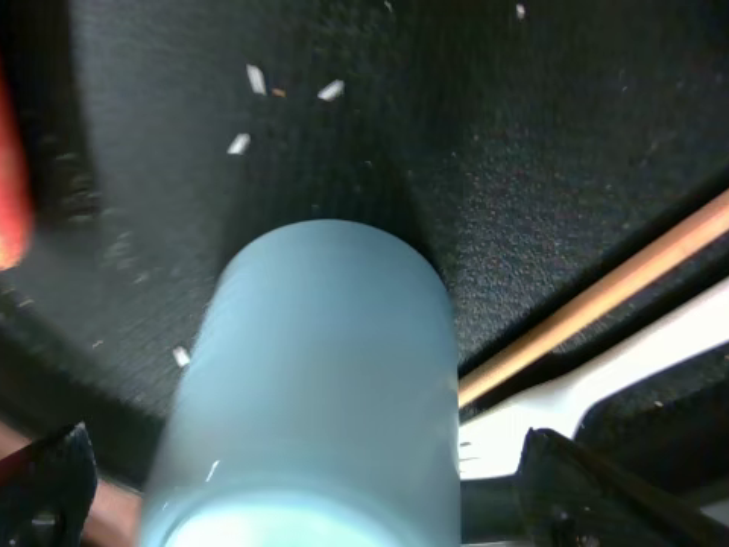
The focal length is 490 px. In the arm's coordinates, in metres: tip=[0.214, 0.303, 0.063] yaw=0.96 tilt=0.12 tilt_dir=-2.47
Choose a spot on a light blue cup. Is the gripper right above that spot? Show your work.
Light blue cup: pixel (306, 458)
Where the gripper would land: (305, 453)
Gap right in the picture ≈ 0.000 m
Gap up in the picture ≈ 0.000 m
Picture right, in the arm's axes = (cos(yaw), sin(yaw)) = (cos(0.96), sin(0.96)) = (0.574, 0.819)
Picture up, in the arm's axes = (-sin(yaw), cos(yaw)) = (-0.819, 0.574)
Move = gap right × picture right + gap up × picture up = 0.000 × (0.574, 0.819) + 0.000 × (-0.819, 0.574) = (0.000, 0.000) m
Target = tip + move = (0.214, 0.303) + (0.000, 0.000) = (0.214, 0.303) m
Length of the move = √(0.000² + 0.000²) = 0.000 m
Lined up (within 0.02 m)? 0.000 < 0.02, so yes
